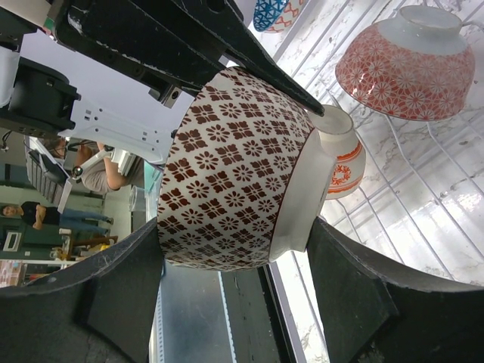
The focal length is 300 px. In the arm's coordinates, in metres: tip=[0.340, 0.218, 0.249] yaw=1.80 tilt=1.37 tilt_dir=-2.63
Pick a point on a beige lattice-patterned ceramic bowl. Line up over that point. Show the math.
Beige lattice-patterned ceramic bowl: at (249, 168)
Spot straight below the gripper: (443, 253)
Offset right in the picture ≈ 0.034 m (measured parallel to the ground, though from here the point appears left of the landing spot)
Offset up in the picture ≈ 0.015 m
Picture right, in the arm's axes = (cos(yaw), sin(yaw)) = (cos(1.80), sin(1.80)) = (-0.227, 0.974)
Picture up, in the arm's axes = (-sin(yaw), cos(yaw)) = (-0.974, -0.227)
Move = offset right × picture right + offset up × picture up = 0.034 × (-0.227, 0.974) + 0.015 × (-0.974, -0.227) = (-0.022, 0.030) m
New position = tip + move = (0.340, 0.218) + (-0.022, 0.030) = (0.318, 0.248) m
Length of the move = √((-0.022)² + 0.030²) = 0.037 m
Lined up to begin with (within 0.02 m)? 0.037 ≥ 0.02, so no
